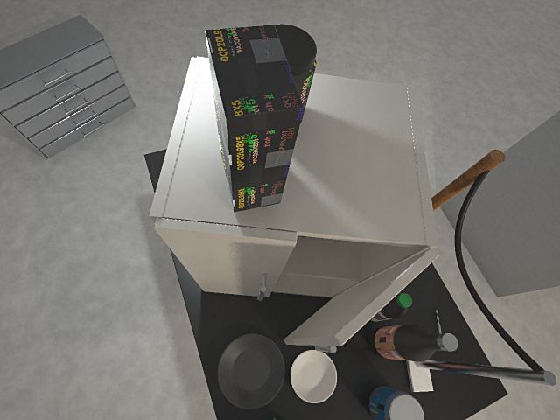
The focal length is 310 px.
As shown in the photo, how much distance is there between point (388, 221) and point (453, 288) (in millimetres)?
1548

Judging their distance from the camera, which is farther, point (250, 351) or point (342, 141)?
point (250, 351)

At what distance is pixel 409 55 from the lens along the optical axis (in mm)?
2389

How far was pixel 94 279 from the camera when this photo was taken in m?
1.498

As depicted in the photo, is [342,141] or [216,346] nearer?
[342,141]

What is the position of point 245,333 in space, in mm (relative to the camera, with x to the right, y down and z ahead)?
(-91, 325, 805)

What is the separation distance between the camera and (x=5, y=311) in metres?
1.403

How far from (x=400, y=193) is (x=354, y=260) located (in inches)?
9.75

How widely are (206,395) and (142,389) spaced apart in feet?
0.922

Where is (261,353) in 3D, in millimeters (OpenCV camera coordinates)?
(-48, 367, 787)

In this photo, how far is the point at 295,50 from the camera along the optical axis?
35.1 cm

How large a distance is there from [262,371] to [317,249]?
0.367 m

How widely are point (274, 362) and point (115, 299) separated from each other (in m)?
1.042

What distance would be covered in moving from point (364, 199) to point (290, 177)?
0.346ft

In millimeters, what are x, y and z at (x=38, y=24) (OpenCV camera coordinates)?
(-1666, -1285, 2120)

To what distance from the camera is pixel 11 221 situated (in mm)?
1567

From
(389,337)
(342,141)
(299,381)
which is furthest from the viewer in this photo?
(299,381)

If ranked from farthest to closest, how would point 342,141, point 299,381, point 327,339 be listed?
point 299,381, point 342,141, point 327,339

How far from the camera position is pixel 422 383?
788 millimetres

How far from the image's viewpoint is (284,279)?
2.810 ft

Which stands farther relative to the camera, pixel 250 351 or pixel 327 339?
pixel 250 351

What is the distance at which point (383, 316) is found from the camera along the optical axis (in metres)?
0.749

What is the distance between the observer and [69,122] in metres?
1.659
